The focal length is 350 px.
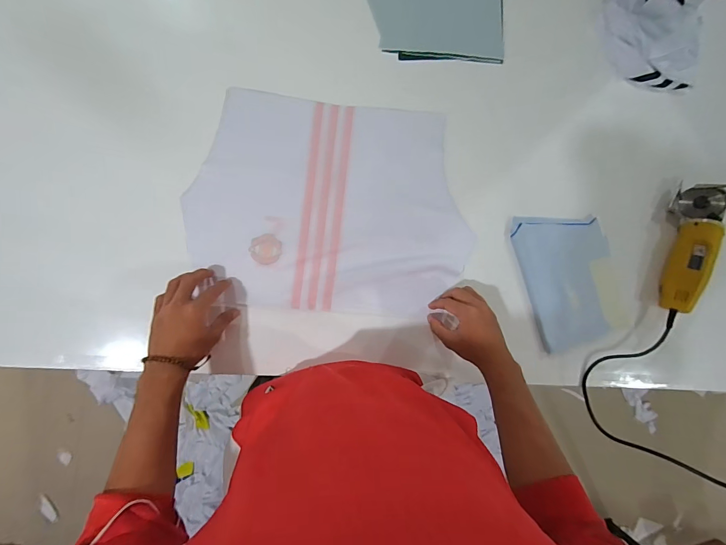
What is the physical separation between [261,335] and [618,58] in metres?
0.824

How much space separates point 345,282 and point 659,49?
737mm

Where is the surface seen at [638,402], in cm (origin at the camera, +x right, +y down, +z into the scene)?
(117.8, 55.5, 147.8)

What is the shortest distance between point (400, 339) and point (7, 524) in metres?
1.608

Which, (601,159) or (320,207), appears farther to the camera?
(601,159)

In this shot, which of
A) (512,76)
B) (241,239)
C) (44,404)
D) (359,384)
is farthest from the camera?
(44,404)

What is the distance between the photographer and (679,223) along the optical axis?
0.649m

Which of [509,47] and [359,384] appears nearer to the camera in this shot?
[359,384]

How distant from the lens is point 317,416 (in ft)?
1.179

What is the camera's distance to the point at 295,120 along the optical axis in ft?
1.831

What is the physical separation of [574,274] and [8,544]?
1917 mm

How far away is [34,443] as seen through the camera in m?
1.207

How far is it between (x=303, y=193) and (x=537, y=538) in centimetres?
49.9

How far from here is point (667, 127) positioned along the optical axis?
0.685 meters

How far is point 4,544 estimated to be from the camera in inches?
46.20

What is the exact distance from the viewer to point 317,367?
1.523ft

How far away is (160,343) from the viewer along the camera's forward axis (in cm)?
45.0

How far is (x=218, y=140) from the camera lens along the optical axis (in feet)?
1.741

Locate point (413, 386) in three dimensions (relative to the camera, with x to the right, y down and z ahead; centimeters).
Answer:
(6.6, 14.9, 45.3)

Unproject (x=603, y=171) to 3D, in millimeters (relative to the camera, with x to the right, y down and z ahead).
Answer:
(454, -190, 650)

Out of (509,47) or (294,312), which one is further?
(509,47)

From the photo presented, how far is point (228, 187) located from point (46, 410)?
128.2cm

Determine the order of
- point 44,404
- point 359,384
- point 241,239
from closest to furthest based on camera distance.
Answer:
1. point 359,384
2. point 241,239
3. point 44,404
